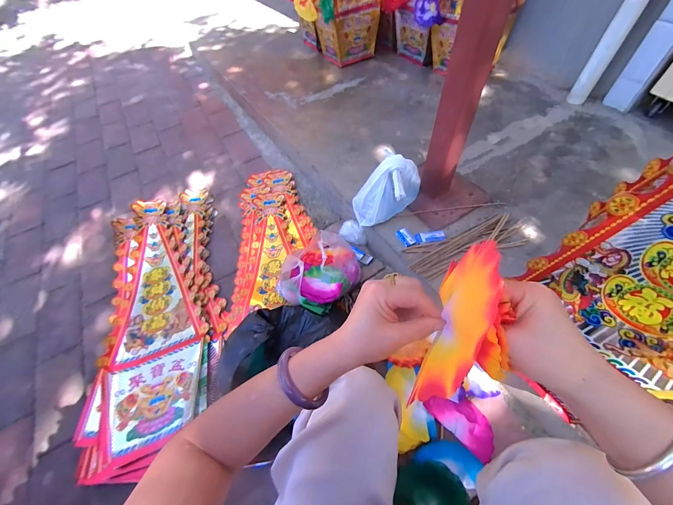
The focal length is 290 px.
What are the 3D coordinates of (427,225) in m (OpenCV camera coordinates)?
(0.305, -0.091, 0.971)

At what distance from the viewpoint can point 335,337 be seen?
11.82 inches

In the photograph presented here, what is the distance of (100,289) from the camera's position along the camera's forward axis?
110.7 centimetres

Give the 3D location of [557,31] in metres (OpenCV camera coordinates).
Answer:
(1.016, -1.016, 1.338)

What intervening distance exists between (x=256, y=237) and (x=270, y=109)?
33.39 inches

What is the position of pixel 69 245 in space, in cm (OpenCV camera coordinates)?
(-112.0, -3.0, 121.9)

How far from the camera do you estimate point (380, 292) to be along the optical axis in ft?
0.911

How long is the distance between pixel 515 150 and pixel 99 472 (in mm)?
1689

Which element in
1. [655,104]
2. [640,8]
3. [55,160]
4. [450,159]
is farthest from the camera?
[55,160]

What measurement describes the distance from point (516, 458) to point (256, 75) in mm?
2004

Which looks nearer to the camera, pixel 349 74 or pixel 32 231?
pixel 32 231

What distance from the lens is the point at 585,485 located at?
33.8cm

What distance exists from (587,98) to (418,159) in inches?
33.39

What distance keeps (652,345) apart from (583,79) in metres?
1.383

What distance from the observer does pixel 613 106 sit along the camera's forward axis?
126.2cm

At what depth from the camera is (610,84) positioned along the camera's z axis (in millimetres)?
1233

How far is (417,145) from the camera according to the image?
1248 millimetres

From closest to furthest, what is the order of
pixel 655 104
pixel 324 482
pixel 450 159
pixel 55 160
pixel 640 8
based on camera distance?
pixel 324 482 → pixel 450 159 → pixel 640 8 → pixel 655 104 → pixel 55 160

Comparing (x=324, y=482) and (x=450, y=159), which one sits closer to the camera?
(x=324, y=482)

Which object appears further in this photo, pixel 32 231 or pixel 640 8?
pixel 32 231

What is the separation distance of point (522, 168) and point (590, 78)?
571 millimetres

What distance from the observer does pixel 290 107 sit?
153.9cm

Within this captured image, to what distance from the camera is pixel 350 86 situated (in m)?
1.587
